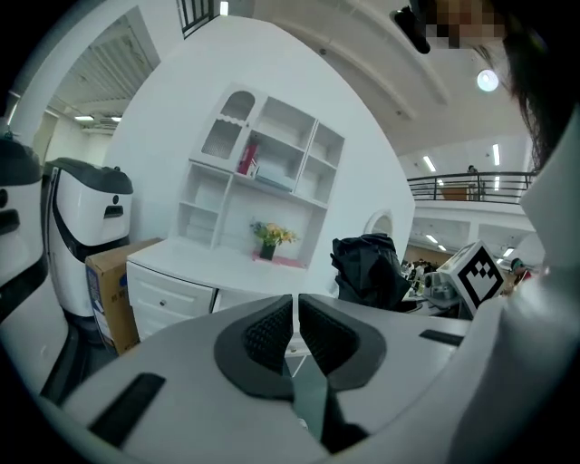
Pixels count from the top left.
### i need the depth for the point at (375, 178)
1.48 m

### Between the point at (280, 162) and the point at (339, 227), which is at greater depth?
The point at (339, 227)

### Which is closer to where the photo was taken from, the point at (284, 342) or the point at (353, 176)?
The point at (284, 342)

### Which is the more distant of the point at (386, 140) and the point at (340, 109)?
The point at (386, 140)

